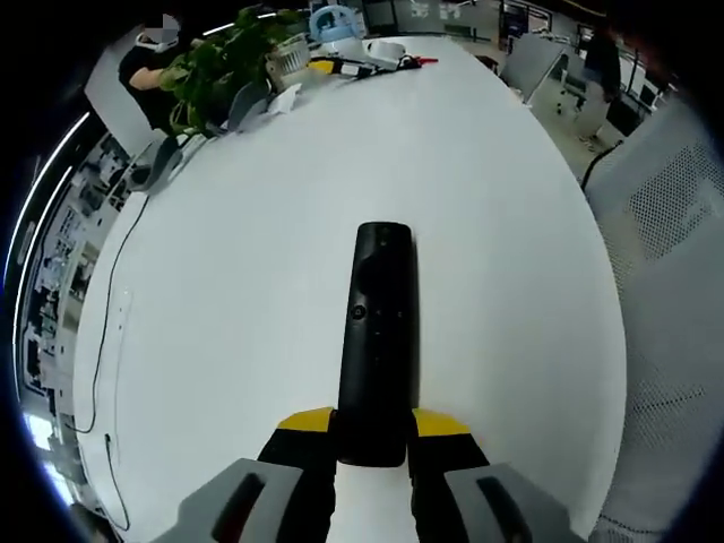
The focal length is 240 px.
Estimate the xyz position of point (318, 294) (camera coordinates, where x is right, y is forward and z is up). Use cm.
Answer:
(-3.8, 16.3, -0.4)

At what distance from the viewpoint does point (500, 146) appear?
19.9 centimetres

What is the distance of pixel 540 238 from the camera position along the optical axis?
15.1cm

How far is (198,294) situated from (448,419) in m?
0.229

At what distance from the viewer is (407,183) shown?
0.628 feet

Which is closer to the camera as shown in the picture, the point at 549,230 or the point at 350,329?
the point at 350,329

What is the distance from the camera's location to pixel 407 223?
0.174 meters

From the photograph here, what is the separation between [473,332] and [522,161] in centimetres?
19.1

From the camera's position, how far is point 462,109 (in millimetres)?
242

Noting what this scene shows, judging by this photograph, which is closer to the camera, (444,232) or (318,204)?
(444,232)

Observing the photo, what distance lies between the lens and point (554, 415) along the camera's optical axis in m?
0.102

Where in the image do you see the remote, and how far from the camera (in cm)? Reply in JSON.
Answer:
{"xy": [377, 339], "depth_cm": 11.7}

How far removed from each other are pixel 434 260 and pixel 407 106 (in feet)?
0.827

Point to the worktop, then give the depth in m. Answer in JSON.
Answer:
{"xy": [226, 283], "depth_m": 0.183}

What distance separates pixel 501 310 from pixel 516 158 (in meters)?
0.171

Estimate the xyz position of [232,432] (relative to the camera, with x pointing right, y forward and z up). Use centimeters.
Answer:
(-10.5, 13.1, -10.7)

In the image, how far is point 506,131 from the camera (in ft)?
0.691

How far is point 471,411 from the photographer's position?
11.7cm

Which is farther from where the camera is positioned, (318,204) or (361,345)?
(318,204)
